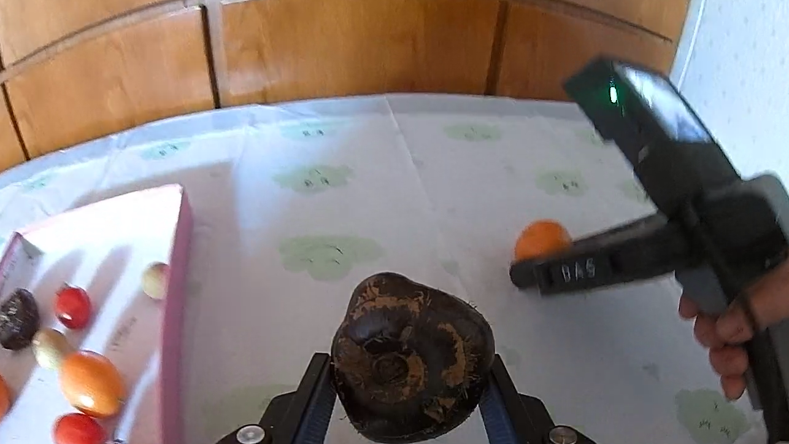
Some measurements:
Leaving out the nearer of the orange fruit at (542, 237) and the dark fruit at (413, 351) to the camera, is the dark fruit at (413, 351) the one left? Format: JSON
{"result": "no"}
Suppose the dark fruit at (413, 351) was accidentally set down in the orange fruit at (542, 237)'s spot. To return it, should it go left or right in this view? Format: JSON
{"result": "left"}
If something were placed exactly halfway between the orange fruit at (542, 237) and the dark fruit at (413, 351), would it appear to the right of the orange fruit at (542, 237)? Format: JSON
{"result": "no"}
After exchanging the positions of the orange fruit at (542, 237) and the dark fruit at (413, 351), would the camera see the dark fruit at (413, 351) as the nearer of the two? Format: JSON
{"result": "no"}
